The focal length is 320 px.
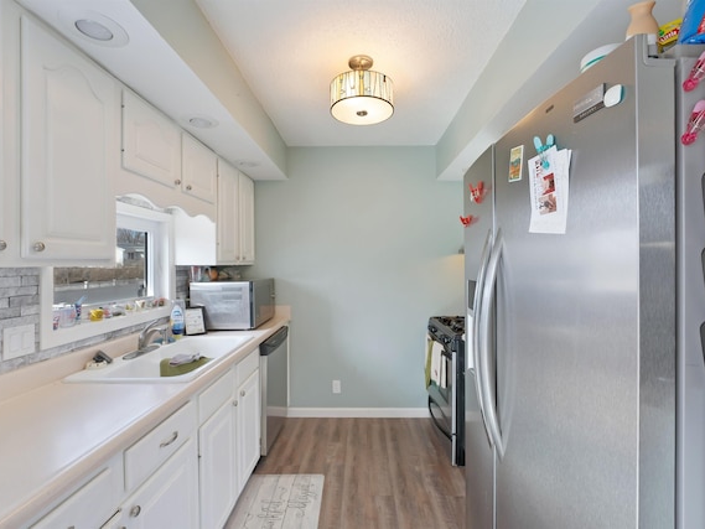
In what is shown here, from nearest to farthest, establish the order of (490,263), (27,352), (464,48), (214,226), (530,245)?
(530,245) → (490,263) → (27,352) → (464,48) → (214,226)

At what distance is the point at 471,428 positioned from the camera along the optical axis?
1.44 m

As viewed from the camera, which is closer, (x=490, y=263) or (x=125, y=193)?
(x=490, y=263)

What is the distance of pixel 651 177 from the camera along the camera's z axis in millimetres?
612

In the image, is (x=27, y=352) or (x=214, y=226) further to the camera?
(x=214, y=226)

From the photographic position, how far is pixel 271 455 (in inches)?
95.6

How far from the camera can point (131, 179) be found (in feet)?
4.80

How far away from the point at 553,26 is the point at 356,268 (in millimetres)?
2244

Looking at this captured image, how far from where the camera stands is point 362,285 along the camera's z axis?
3110 mm

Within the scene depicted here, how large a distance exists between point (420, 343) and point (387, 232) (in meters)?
1.11

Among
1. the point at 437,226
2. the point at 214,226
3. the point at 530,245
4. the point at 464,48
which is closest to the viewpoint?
the point at 530,245

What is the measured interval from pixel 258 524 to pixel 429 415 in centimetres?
177

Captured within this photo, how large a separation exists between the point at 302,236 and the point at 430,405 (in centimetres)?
193

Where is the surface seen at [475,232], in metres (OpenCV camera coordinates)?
(0.51, -0.13, 1.34)

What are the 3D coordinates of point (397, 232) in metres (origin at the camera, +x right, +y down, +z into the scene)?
(0.43, -0.31, 3.10)

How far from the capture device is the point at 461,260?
10.1ft

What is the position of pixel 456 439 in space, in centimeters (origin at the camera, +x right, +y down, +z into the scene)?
(74, 123, 227)

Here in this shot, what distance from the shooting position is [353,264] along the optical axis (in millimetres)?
3110

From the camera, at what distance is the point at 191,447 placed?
140cm

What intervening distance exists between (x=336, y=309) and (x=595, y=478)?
2505 millimetres

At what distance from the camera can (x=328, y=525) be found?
1787 millimetres

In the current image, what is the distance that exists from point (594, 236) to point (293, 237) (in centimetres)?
267

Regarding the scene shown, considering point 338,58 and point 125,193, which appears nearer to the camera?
point 125,193
